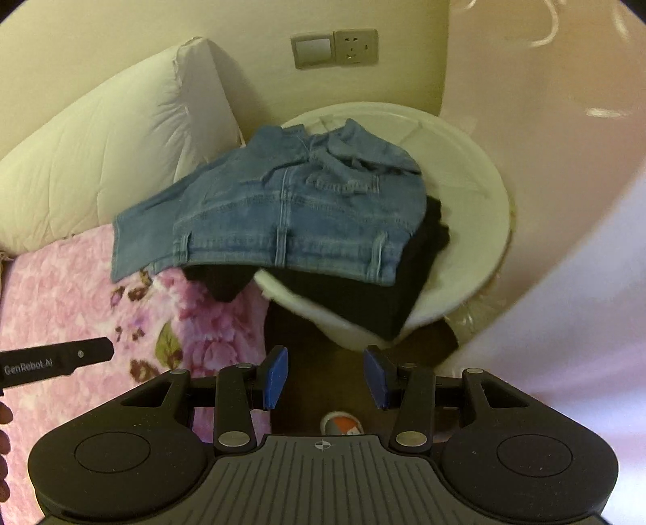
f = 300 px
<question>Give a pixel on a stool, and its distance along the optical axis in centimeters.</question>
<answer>x=465, y=169, 43.7 cm</answer>
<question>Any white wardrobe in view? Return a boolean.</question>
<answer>false</answer>
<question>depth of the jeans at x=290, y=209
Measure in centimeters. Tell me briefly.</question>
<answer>About 37.3 cm.</answer>
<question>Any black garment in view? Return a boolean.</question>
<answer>true</answer>
